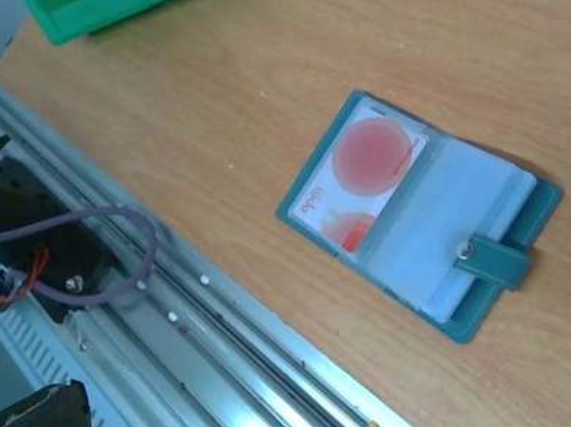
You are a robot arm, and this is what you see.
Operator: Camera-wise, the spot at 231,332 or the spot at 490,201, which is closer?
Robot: The spot at 490,201.
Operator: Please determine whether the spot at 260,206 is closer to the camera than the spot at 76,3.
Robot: Yep.
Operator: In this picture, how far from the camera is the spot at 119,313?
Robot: 453 mm.
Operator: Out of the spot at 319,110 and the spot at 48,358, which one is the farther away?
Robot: The spot at 48,358.
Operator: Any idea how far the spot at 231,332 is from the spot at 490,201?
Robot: 198 mm.
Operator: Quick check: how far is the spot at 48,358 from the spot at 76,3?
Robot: 309 mm.
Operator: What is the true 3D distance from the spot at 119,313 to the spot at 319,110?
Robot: 218 mm.
